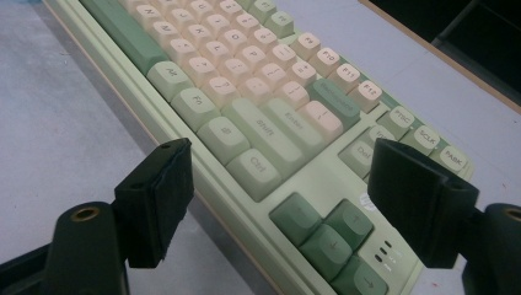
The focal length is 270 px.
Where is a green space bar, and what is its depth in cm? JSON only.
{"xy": [138, 46], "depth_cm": 15.1}
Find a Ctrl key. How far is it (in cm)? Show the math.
Pixel: (253, 172)
Endpoints: (239, 155), (270, 191)
Apparent size = √((270 - 239)² + (191 - 155)²) = 48 px
Real size ≈ 2.2 cm
Depth = focal length · real size / apparent size = 270 · 2.2 / 48 = 12.4 cm
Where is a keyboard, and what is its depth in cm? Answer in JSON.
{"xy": [226, 80], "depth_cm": 15.3}
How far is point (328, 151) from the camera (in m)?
0.151
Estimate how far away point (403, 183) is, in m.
0.081
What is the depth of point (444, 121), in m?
0.265
